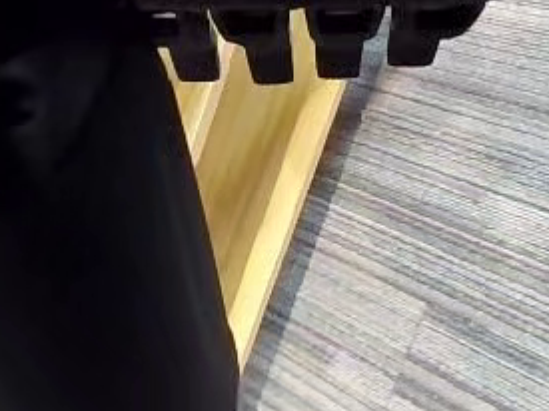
i need the depth for point (428, 42)
In cm, please. A rough figure will do.
11 centimeters
farther from camera: point (348, 260) than point (168, 342)?
yep
What's the depth to point (312, 228), in cm? A rough figure will do.
68 centimeters
Which is further into the scene, point (144, 140) or point (264, 342)?
point (264, 342)
What distance is there between point (348, 260) and point (168, 342), in cm? A rough figure will do.
60 centimeters
Could you check if point (156, 40) is closer to the camera than 5 centimeters?
nope
